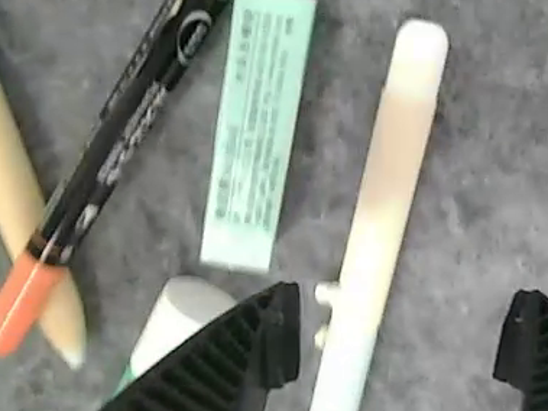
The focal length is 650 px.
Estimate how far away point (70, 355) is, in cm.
16.5
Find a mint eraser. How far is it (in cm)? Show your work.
Location: (258, 129)
Opposite edges: (217, 123), (294, 134)
Apparent span = √((294 - 217)² + (134 - 123)²) = 78 px
Physical span ≈ 1.6 cm
Depth = focal length · physical span / apparent span = 650 · 1.6 / 78 = 13.3 cm
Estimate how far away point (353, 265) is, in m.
0.152
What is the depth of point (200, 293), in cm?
16.1
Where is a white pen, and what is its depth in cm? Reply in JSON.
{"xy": [372, 230], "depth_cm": 14.8}
